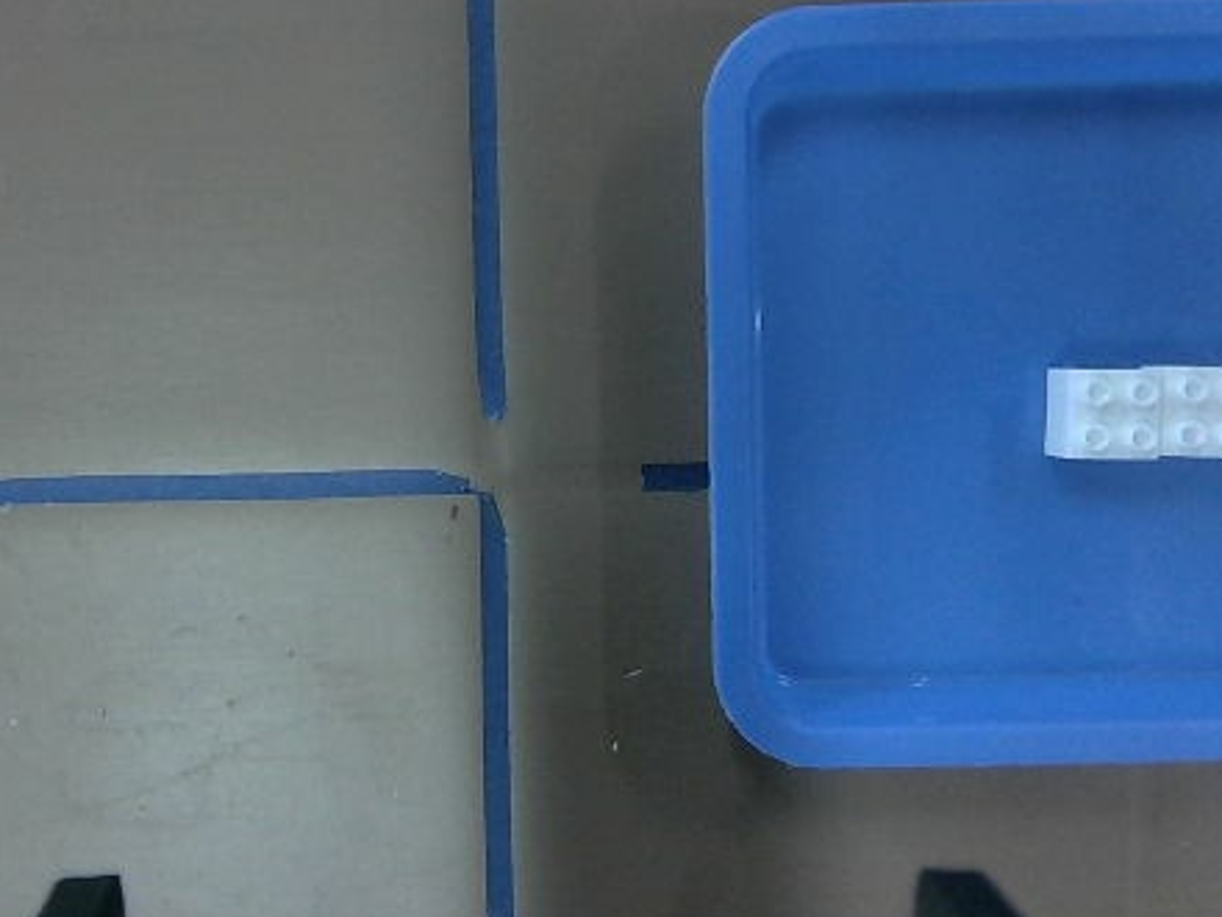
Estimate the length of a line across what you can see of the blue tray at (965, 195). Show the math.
Real size: about 26.2 cm
Edge pixels: (1005, 4), (1017, 763)
Size in pixels = sqrt((1017 - 1005)^2 + (763 - 4)^2) = 759 px
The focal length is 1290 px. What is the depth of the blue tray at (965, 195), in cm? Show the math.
Distance = focal length * real size / size in pixels = 1290 * 26.2 / 759 = 44.5 cm
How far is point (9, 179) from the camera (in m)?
0.49
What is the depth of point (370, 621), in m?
0.49
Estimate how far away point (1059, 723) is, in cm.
45.2
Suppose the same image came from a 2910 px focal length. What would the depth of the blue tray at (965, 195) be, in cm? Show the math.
Distance = focal length * real size / size in pixels = 2910 * 26.2 / 759 = 100.5 cm
